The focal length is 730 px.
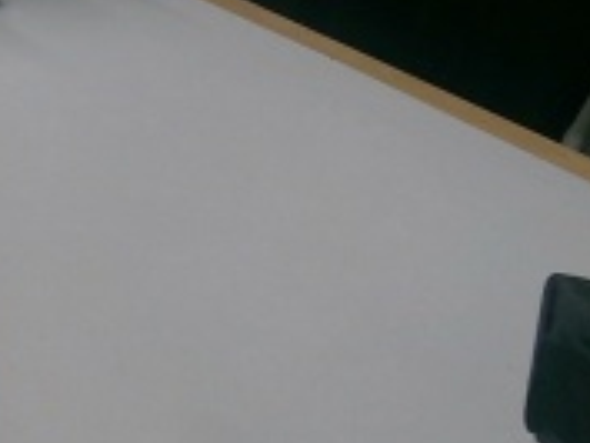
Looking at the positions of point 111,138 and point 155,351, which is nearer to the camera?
point 155,351

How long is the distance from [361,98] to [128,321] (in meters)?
0.261

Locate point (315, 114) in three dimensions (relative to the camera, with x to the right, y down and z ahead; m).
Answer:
(0.009, -0.058, 0.409)

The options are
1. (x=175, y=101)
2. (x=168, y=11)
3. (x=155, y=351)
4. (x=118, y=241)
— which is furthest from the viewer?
(x=168, y=11)

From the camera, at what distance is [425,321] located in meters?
0.276

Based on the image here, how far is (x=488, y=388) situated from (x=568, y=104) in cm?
170.2

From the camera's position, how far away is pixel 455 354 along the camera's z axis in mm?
265

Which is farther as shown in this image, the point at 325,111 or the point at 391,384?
the point at 325,111

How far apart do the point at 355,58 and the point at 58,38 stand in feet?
0.811

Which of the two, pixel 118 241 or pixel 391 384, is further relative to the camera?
pixel 118 241

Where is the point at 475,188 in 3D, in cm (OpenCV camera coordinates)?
(9.0, -1.6, 38.8)

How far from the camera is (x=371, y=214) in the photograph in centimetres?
33.3

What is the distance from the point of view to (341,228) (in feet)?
1.038

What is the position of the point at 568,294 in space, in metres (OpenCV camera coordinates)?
(0.033, 0.009, 0.093)

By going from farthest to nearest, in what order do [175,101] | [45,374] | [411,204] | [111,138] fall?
1. [175,101]
2. [411,204]
3. [111,138]
4. [45,374]

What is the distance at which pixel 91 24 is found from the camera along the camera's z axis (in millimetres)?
433

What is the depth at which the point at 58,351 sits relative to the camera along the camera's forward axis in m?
0.208

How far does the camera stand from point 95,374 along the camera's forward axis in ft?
0.674

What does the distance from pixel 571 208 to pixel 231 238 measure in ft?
0.664

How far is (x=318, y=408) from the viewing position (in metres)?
0.222

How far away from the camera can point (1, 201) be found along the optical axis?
261 millimetres

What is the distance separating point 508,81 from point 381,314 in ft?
5.857

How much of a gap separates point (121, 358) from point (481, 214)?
20.9cm
